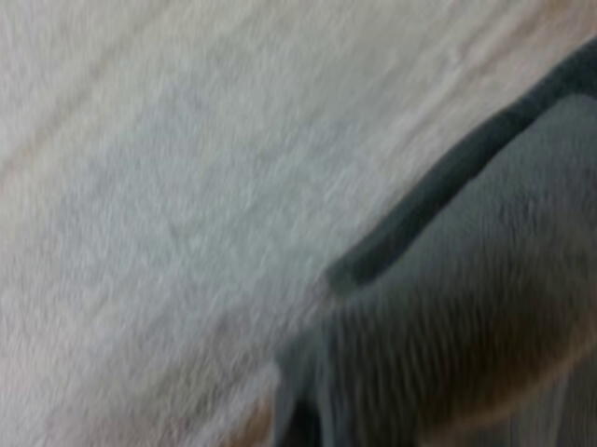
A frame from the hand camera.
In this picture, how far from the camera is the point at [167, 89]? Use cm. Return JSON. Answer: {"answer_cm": 36.4}
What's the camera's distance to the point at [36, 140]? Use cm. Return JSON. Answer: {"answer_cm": 35.5}
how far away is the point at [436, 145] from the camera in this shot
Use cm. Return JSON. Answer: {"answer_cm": 35.7}
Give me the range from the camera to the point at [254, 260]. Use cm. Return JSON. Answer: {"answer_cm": 34.3}
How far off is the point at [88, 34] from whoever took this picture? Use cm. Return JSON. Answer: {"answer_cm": 37.0}
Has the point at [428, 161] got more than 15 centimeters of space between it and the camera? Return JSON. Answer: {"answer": true}
